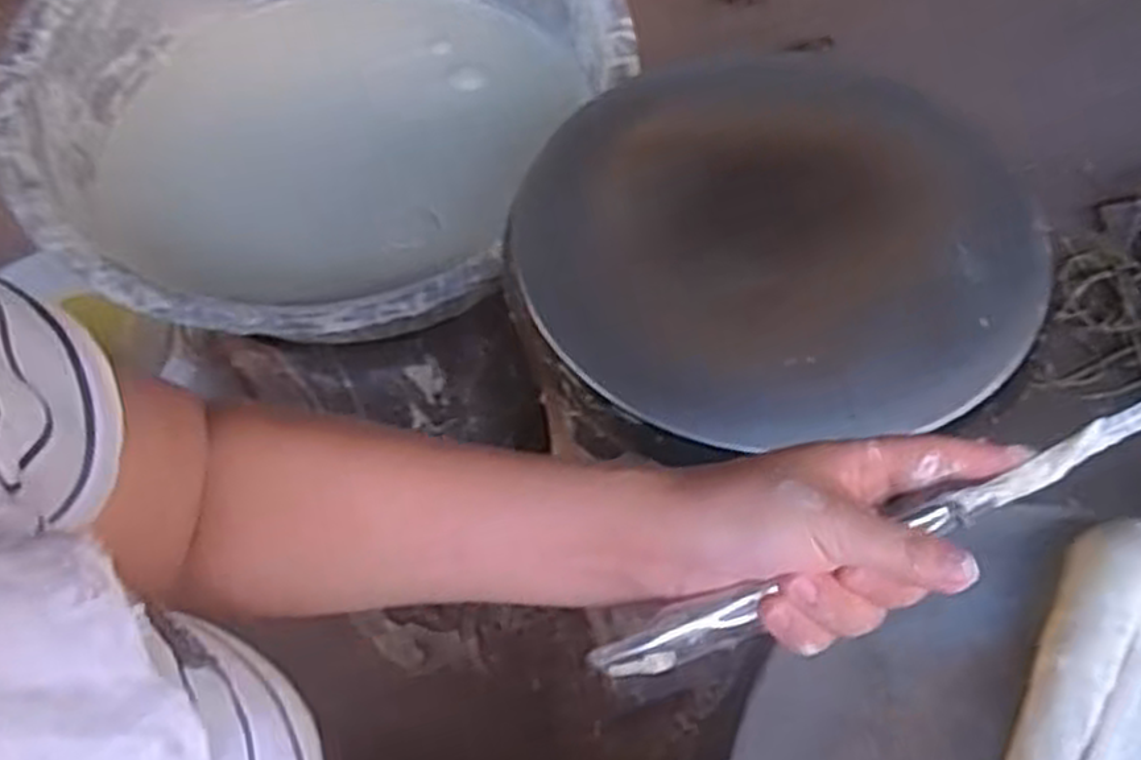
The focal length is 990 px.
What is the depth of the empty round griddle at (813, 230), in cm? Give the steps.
Endpoints: (506, 254), (1049, 254)
Physical size ≈ 37.6 cm
Apparent size = 1049 - 506 = 543 px
Distance from the camera = focal length * physical size / apparent size = 990 * 37.6 / 543 = 68.6 cm
